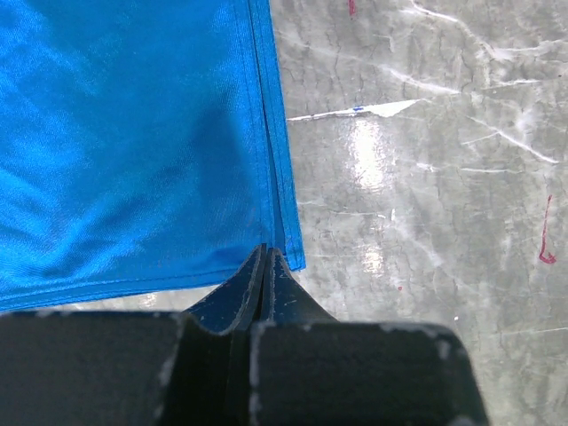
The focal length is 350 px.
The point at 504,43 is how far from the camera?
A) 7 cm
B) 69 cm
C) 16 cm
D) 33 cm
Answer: C
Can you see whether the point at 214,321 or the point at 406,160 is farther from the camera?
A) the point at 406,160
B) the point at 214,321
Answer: A
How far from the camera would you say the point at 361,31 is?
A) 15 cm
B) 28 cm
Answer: A
